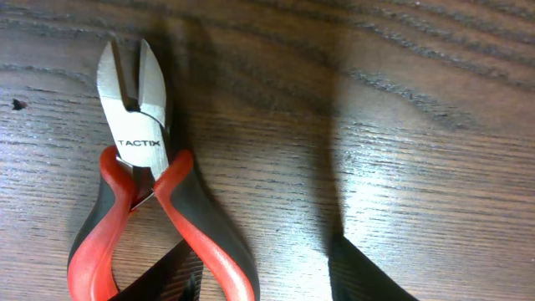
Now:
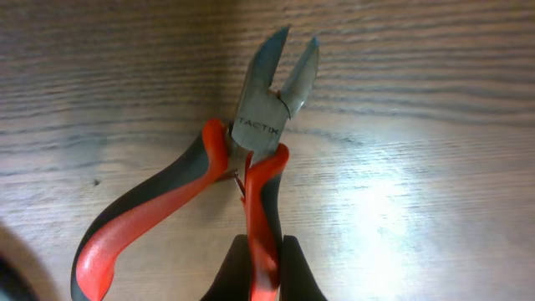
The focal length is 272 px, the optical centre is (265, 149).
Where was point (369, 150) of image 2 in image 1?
[466, 139]
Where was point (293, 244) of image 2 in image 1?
on the gripper
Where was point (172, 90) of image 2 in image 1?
out of view
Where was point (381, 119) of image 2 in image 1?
[507, 94]
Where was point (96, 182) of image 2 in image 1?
[17, 105]
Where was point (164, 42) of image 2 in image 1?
out of view
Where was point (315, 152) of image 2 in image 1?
[390, 127]
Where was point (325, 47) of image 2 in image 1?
out of view
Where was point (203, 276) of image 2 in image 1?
hidden
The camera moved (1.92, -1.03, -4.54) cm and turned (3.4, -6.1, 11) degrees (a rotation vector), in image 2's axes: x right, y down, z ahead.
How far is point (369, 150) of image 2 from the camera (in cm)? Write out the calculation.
Same point in image 1: (466, 139)
Lens distortion: small
With the camera's turn undone = (466, 139) rotated by (-3.4, 6.1, -11) degrees = (509, 111)
Shift in x = 509 − 369 = 140 px
Pixels from centre = 509 − 265 = 244 px
Depth = (focal length × move right − pixels from centre × move ahead) ÷ shift = (272 × 1.92 − 244 × (-4.54)) ÷ 140 = (522.24 − (-1107.76)) ÷ 140 = 1630 ÷ 140 = 11.6 cm
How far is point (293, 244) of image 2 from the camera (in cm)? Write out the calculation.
Same point in image 1: it moves with the camera, so can't triangulate
Depth by eye ≈ 8.3 cm
